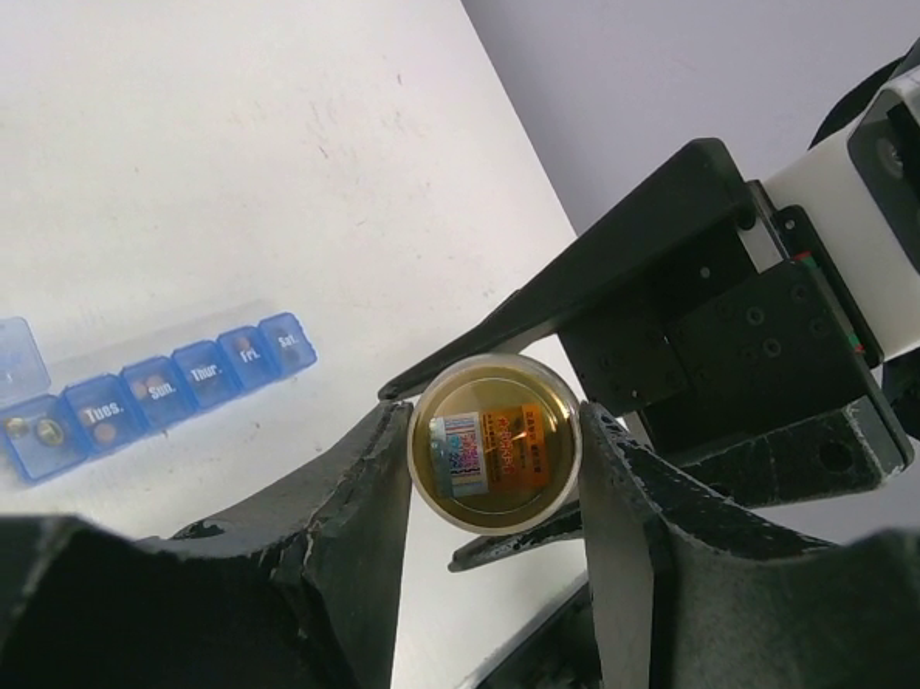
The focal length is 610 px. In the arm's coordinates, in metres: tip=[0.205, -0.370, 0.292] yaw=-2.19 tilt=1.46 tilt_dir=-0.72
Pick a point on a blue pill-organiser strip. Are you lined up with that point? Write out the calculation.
Blue pill-organiser strip: at (50, 434)
Going straight down, the gripper lands at: (496, 417)
Error right in the picture ≈ -0.077 m
Error up in the picture ≈ 0.052 m (measured in the arm's xy plane; from this camera angle, the point appears below the landing spot)
Picture right, in the arm's axes = (cos(yaw), sin(yaw)) = (cos(-2.19), sin(-2.19)) = (-0.580, -0.814)
Picture up, in the arm's axes = (-sin(yaw), cos(yaw)) = (0.814, -0.580)
Move = error right * picture right + error up * picture up = -0.077 * (-0.580, -0.814) + 0.052 * (0.814, -0.580) = (0.087, 0.033) m
Target = tip + move = (0.205, -0.370) + (0.087, 0.033) = (0.292, -0.337) m
Distance to move = sqrt(0.087^2 + 0.033^2) = 0.093 m
Lined up (within 0.02 m)? 0.093 >= 0.02, so no
